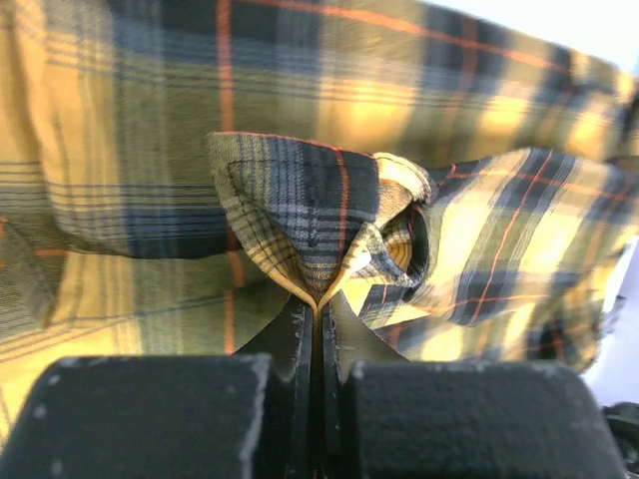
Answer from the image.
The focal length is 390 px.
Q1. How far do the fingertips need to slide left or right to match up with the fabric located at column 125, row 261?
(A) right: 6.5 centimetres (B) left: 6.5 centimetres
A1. B

